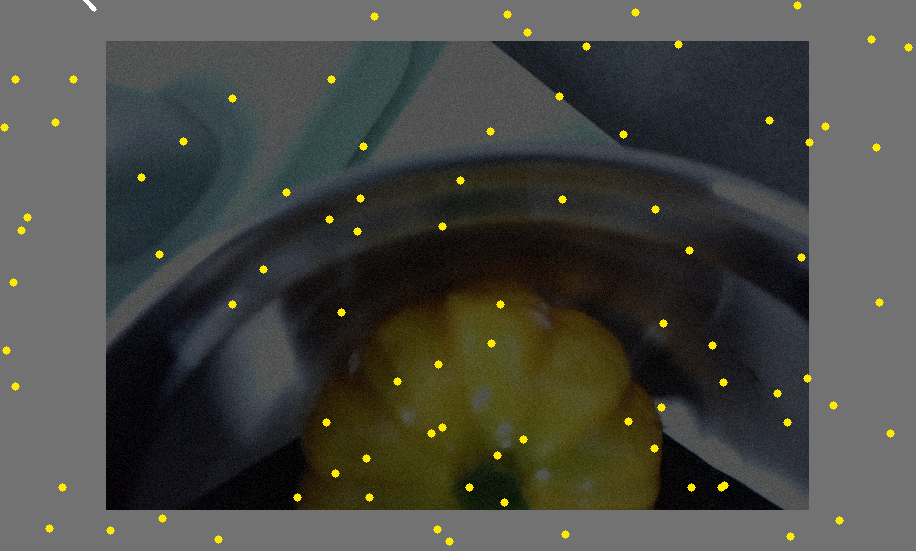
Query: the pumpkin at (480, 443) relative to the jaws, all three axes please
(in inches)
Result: Relative to the jaws and in their own frame, the pumpkin at (480, 443) is 0 inches to the left, 1 inch up and 1 inch back.
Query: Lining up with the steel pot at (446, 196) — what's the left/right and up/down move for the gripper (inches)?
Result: Along its own axes, the gripper should go toward the steel pot at (446, 196) by 0 inches to the left and 2 inches up.
